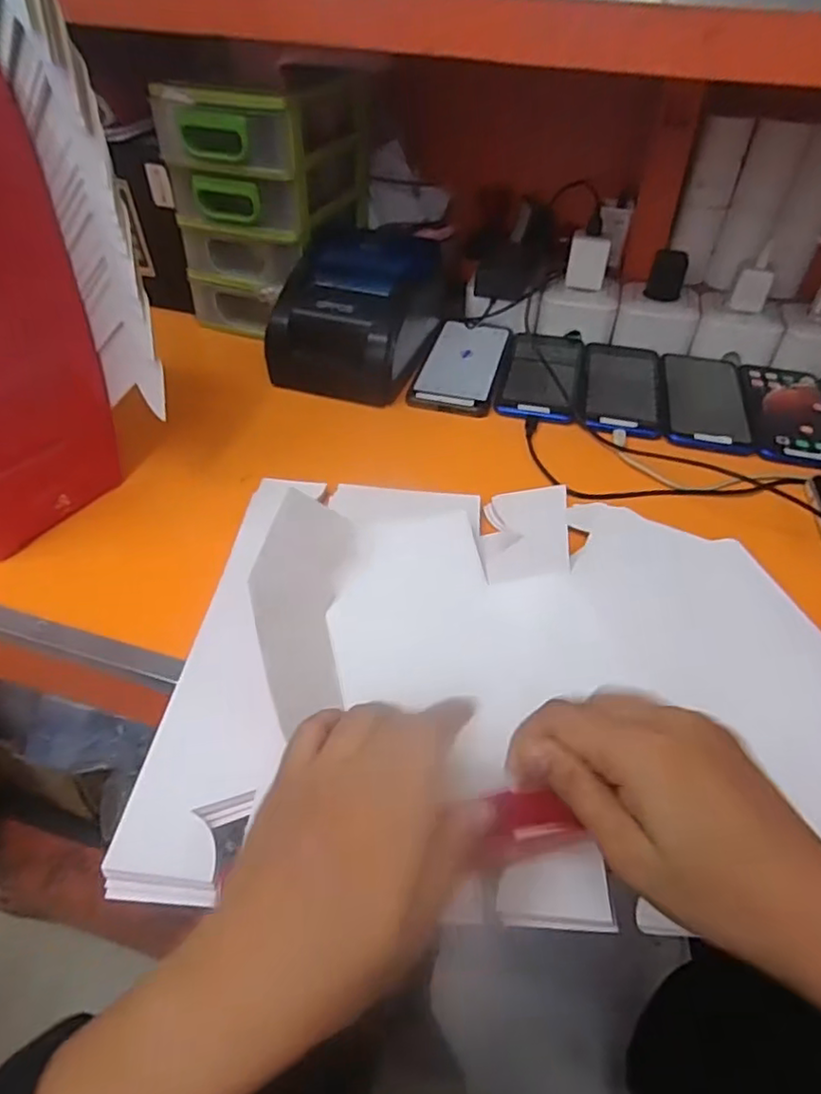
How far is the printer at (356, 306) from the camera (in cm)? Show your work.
Edge pixels: (267, 322), (442, 321)
Actual span ≈ 17.5 cm
Span in the image = √((442 − 267)² + (322 − 321)²) = 175 px
Focal length ≈ 630 px
Distance from the camera = focal length × actual span / span in the image = 630 × 17.5 / 175 = 63.0 cm
